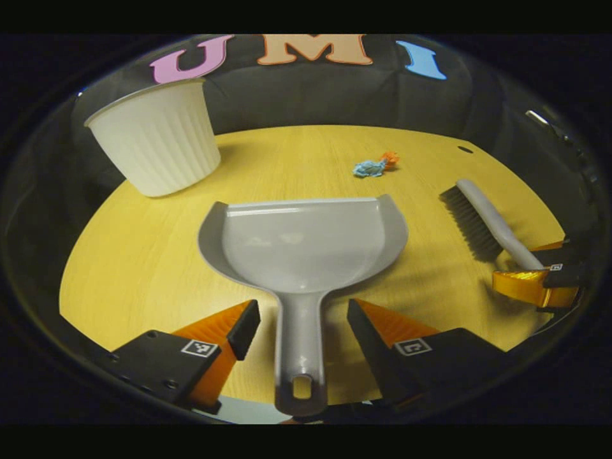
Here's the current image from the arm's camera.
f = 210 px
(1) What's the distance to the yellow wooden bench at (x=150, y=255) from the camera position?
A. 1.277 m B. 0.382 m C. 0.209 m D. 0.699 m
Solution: C
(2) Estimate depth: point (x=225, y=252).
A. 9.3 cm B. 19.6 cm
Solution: B
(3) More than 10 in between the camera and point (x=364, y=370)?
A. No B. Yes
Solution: A
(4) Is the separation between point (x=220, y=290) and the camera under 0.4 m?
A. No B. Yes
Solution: B
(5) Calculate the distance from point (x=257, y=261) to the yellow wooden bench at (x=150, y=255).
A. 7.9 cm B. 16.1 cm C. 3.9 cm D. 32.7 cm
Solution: B
